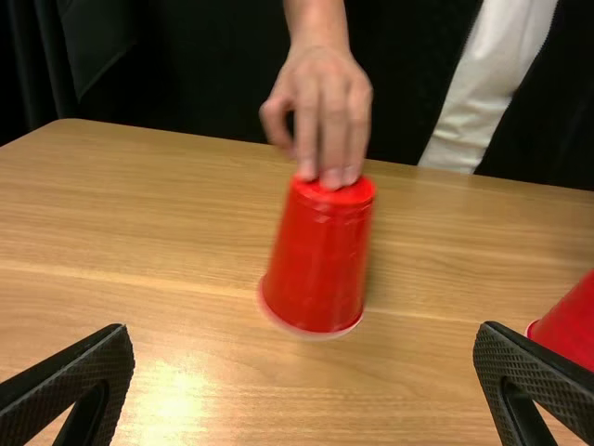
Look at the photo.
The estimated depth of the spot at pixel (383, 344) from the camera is 11.4 in.
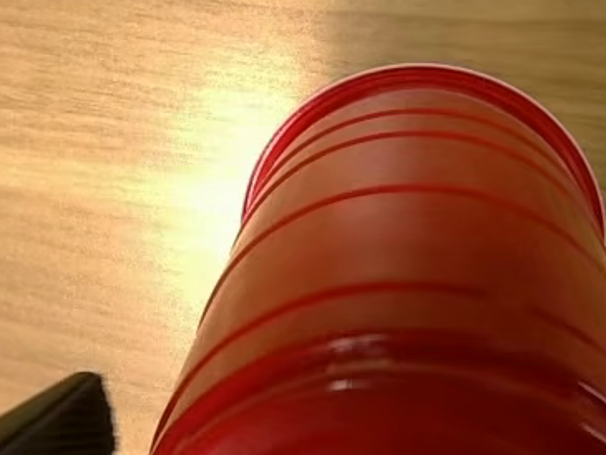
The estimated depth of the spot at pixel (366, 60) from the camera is 6.2 in.
